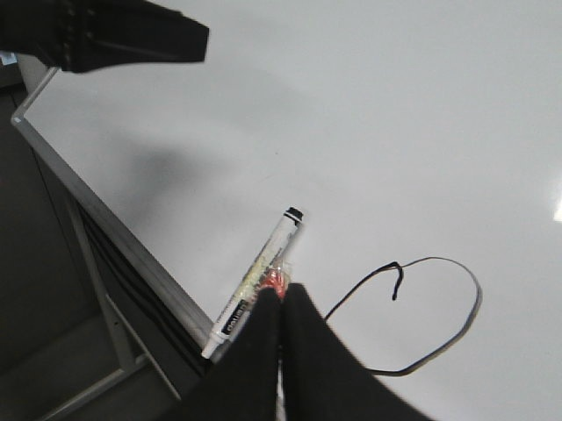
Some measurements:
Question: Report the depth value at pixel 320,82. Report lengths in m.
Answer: Somewhere near 0.396m.

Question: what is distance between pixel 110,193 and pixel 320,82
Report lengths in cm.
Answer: It's about 25.7cm.

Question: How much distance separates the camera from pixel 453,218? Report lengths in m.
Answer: 0.302m from the camera.

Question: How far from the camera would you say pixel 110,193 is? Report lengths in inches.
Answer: Roughly 18.6in from the viewpoint.

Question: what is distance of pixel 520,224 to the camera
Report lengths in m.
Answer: It's roughly 0.282m from the lens.

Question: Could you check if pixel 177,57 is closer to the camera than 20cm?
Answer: No.

